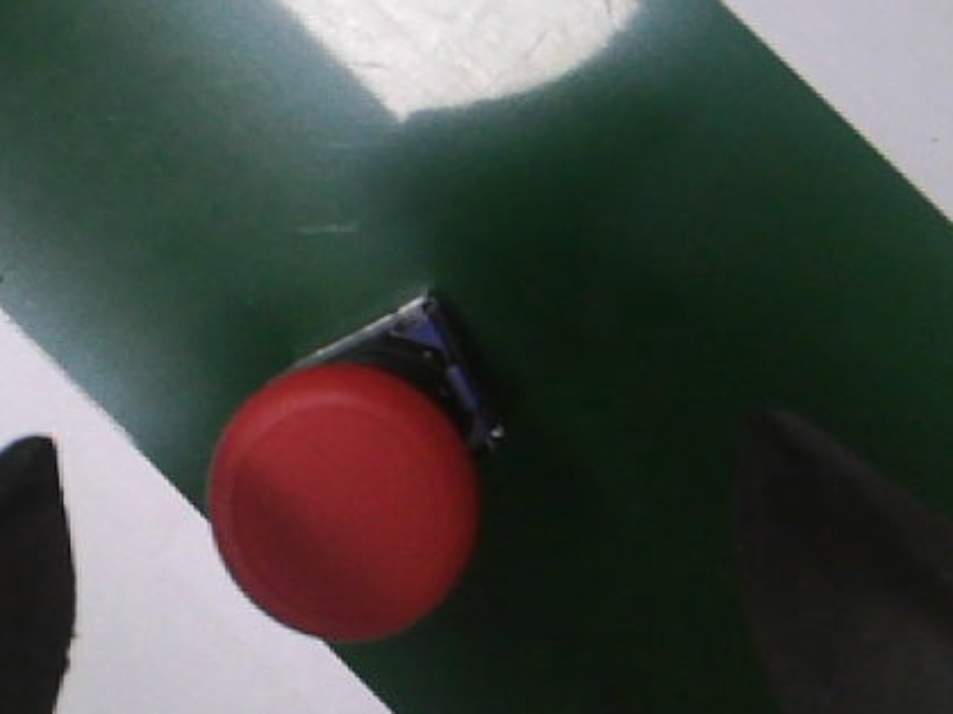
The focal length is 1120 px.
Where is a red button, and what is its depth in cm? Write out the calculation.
Position in the image: (344, 487)
Endpoints: (343, 364), (343, 640)
Size in pixels = 640 - 364 = 276 px
True size ~ 3.3 cm
Distance from the camera = focal length * true size / size in pixels = 1120 * 3.3 / 276 = 13.4 cm
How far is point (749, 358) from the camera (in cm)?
22.0
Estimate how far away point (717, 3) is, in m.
0.216
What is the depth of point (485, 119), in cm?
22.2
